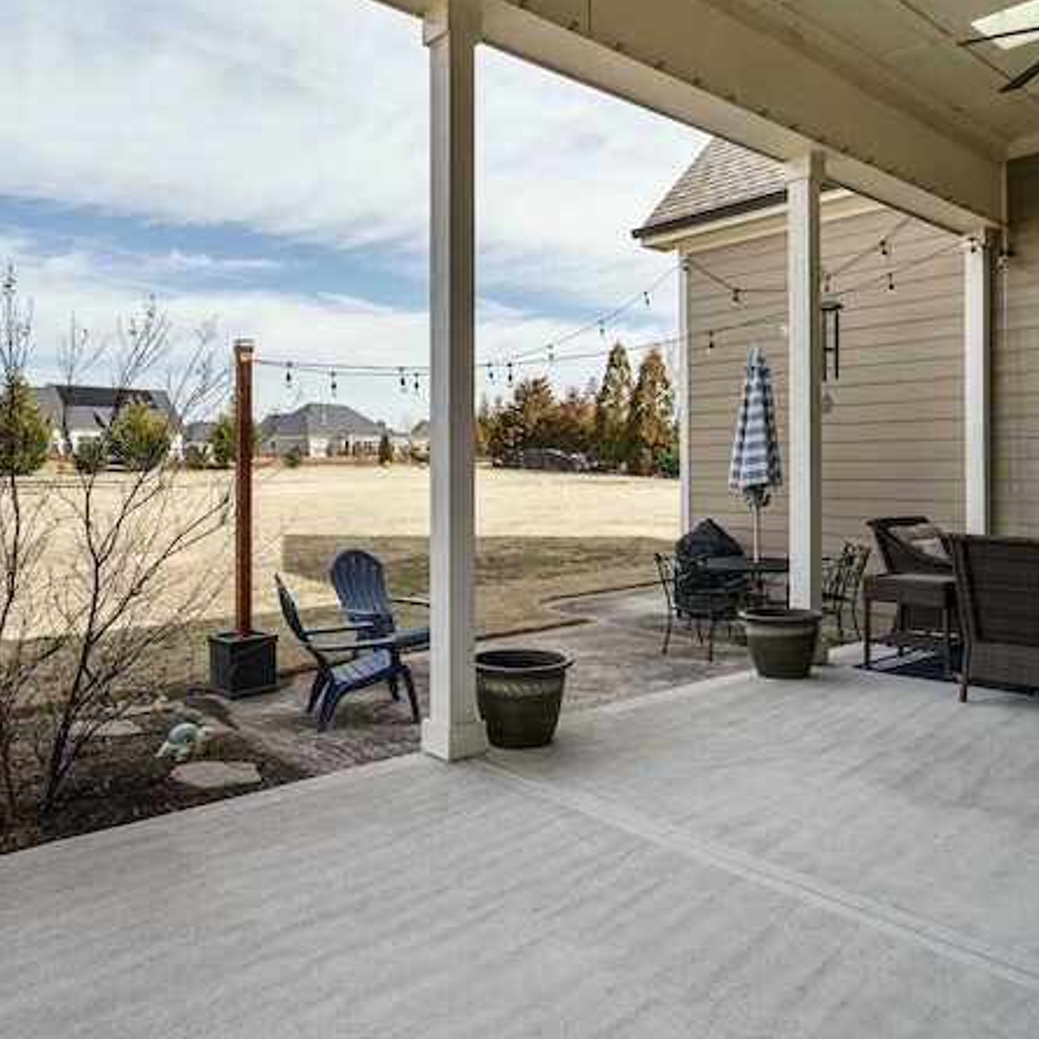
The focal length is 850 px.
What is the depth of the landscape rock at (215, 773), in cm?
354.1
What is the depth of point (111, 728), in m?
4.162
